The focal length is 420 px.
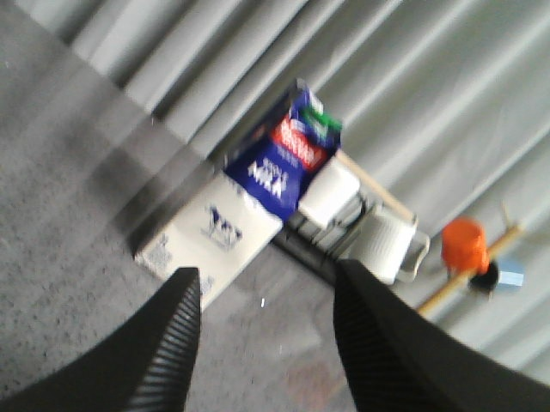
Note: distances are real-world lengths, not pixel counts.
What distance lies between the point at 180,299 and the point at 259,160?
0.22m

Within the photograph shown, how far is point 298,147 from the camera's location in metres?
0.33

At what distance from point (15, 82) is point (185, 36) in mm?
312

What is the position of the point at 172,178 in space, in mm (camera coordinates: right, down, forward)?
(-138, -11, 563)

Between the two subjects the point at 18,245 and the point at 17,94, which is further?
the point at 17,94

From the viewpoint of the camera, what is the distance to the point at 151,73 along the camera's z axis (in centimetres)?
71.1

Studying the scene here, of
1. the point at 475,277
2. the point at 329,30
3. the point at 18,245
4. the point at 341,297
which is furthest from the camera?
the point at 475,277

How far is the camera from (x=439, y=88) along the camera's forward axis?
2.626ft

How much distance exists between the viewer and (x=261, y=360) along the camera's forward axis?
14.45 inches

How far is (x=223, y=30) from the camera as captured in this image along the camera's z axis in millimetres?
722

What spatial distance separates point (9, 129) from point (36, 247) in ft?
0.48

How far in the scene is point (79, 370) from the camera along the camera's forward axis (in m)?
0.07

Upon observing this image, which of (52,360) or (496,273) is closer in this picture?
(52,360)

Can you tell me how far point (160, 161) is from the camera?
577 mm

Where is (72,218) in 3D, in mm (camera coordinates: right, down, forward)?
(-157, 25, 329)

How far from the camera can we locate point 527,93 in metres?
0.81

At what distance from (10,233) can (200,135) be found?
20.14 inches

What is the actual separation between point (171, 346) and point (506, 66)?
0.87 m

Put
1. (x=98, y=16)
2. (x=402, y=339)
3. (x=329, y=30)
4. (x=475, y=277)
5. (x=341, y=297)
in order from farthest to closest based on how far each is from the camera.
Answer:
1. (x=475, y=277)
2. (x=329, y=30)
3. (x=98, y=16)
4. (x=341, y=297)
5. (x=402, y=339)

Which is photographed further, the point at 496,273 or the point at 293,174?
the point at 496,273

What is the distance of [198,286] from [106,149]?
1.346 feet

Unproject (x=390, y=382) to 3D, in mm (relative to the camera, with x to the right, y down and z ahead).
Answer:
(20, 35, 75)

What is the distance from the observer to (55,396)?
0.06 metres
